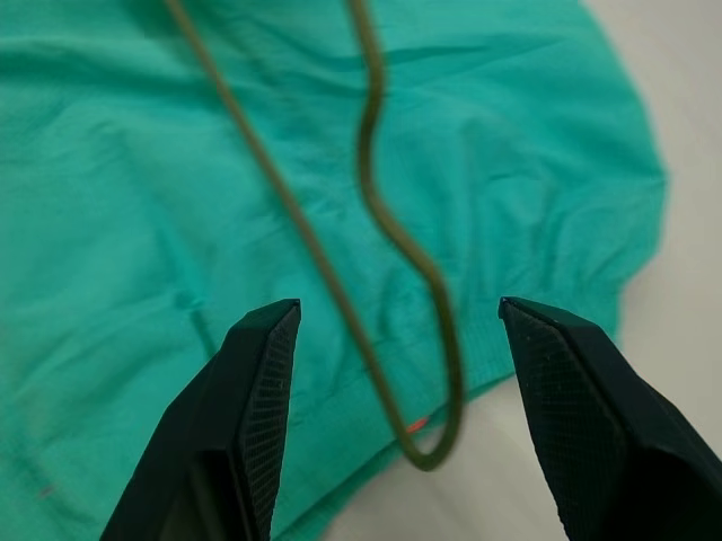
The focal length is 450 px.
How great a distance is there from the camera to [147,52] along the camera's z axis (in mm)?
169

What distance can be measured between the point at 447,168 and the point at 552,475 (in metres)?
0.139

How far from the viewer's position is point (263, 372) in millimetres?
73

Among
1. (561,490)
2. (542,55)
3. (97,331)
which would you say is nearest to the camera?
(561,490)

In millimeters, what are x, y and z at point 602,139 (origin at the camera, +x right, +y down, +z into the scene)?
(118, -62, 211)

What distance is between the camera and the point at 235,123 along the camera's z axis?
7.02 inches

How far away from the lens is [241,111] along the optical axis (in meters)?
0.180

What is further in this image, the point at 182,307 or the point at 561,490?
the point at 182,307

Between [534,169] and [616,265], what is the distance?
5.4 centimetres

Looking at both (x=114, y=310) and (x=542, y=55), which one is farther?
(x=542, y=55)

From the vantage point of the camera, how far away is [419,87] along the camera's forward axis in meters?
0.207

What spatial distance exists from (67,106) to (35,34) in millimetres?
26

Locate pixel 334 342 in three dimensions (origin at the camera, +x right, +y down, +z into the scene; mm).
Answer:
(-7, 26, 158)

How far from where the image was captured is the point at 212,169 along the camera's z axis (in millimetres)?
167

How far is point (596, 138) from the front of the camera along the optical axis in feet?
0.694

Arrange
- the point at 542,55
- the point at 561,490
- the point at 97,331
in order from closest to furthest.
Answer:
the point at 561,490, the point at 97,331, the point at 542,55

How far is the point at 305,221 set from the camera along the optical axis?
0.171 m

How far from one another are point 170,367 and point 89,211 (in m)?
0.063

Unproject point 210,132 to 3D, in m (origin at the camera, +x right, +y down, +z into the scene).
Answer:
(-0.057, -0.054, 0.174)

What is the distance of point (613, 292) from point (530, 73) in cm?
11.7

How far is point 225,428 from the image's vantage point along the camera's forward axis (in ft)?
0.200

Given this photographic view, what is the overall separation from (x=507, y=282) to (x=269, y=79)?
0.131m
